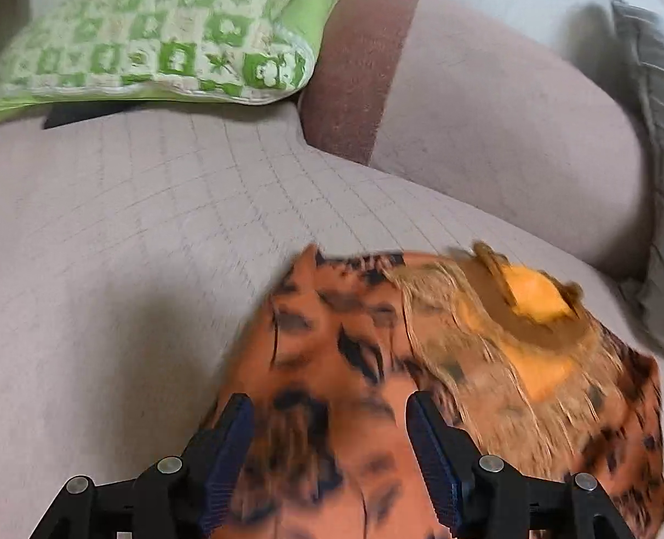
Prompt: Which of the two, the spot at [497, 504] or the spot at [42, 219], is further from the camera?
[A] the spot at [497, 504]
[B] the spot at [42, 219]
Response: [B] the spot at [42, 219]

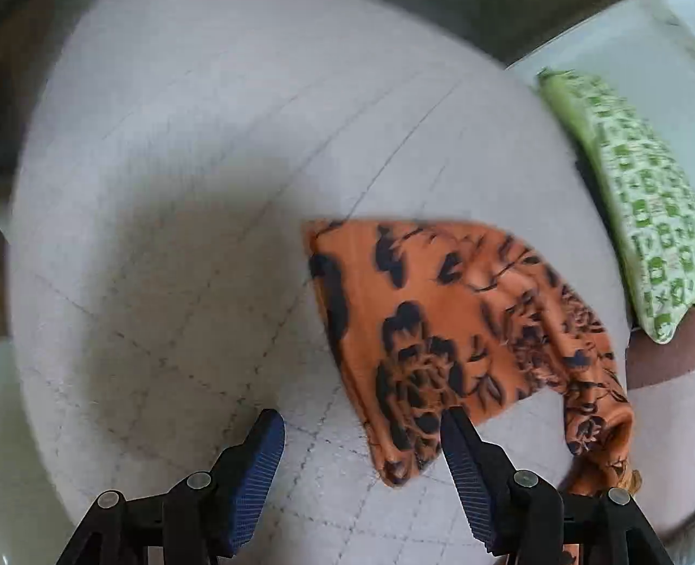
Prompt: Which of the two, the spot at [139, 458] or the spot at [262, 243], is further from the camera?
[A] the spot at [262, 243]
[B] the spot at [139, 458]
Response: [A] the spot at [262, 243]

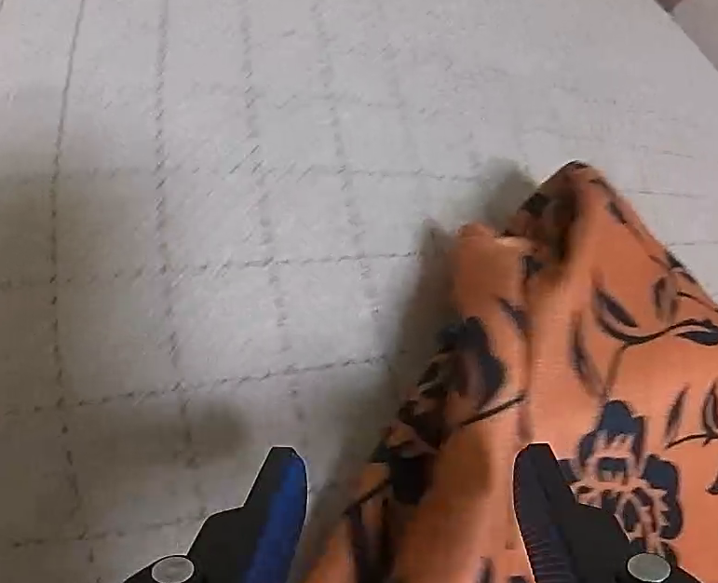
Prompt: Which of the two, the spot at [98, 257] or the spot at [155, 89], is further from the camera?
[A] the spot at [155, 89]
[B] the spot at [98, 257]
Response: [A] the spot at [155, 89]

